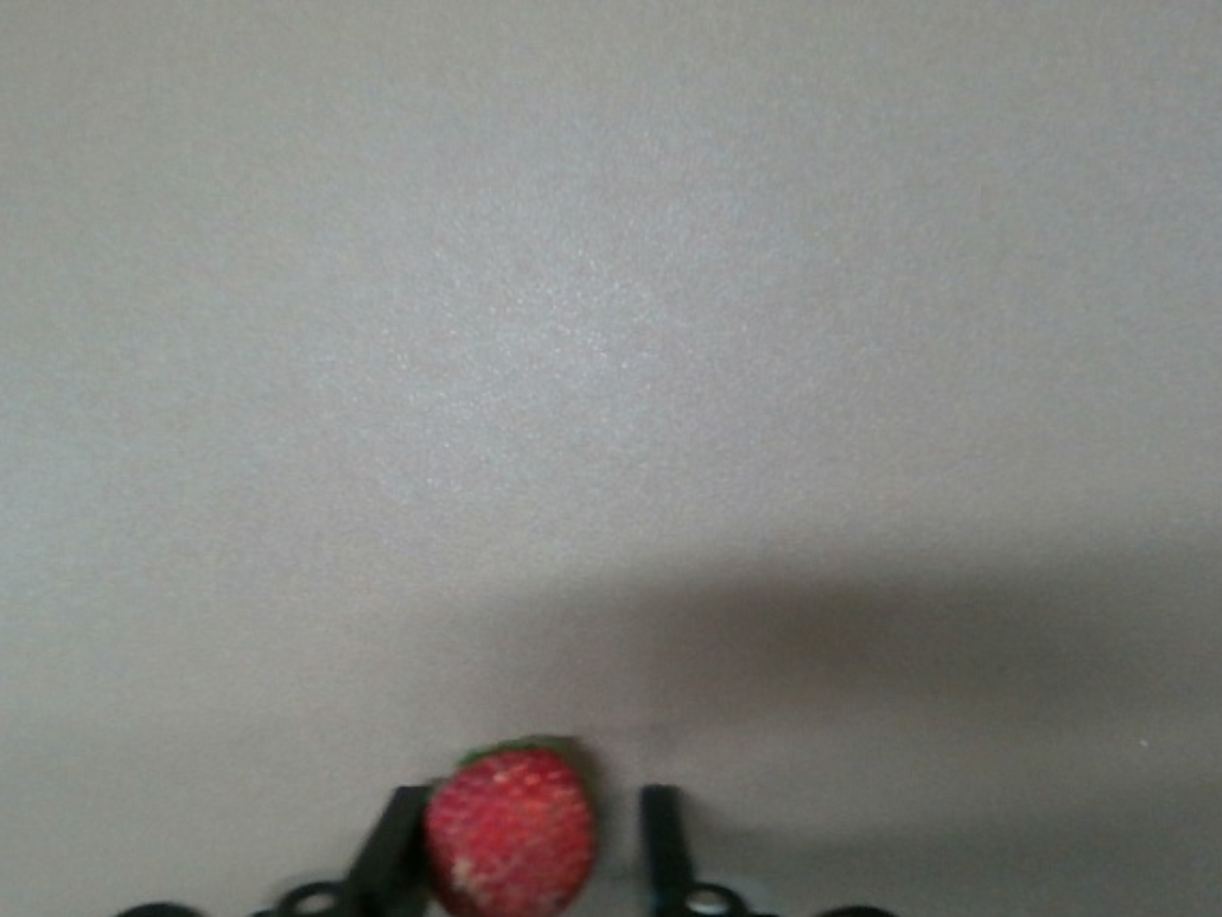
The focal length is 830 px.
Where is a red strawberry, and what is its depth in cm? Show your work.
Pixel: (509, 821)
Edge pixels: (443, 905), (576, 772)
Apparent size = √((576 - 443)² + (905 - 772)²) = 188 px
Actual size ≈ 3.1 cm
Depth = focal length × actual size / apparent size = 830 × 3.1 / 188 = 13.7 cm
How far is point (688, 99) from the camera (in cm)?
14.5
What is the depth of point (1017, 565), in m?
0.140
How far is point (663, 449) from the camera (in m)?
0.149
